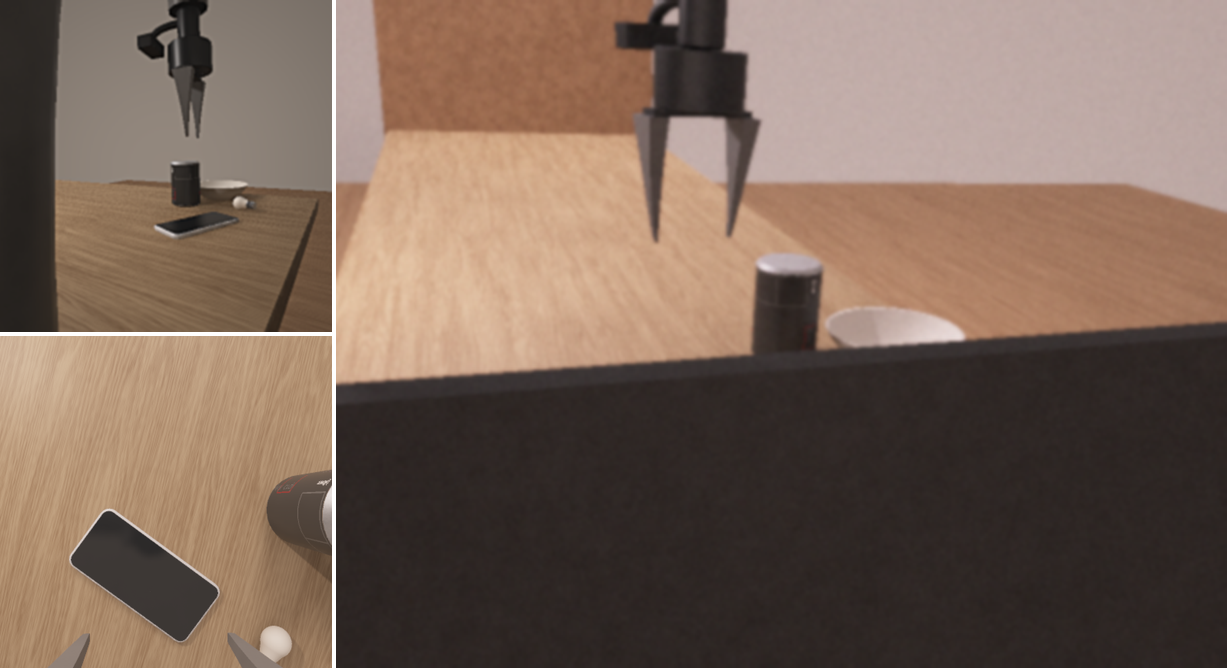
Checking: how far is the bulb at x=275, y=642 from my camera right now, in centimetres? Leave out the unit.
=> 30.1
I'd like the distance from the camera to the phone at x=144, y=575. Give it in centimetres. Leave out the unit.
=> 31.2
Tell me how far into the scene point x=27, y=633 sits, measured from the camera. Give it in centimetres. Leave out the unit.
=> 31.3
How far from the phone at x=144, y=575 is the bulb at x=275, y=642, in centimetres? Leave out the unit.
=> 14.4
